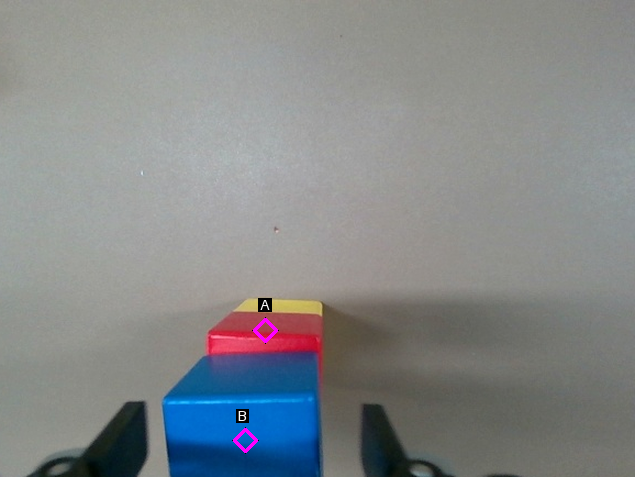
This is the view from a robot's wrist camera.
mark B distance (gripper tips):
0.032m.
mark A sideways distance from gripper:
0.002m to the right.
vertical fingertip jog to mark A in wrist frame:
0.028m up.
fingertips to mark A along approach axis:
0.028m.
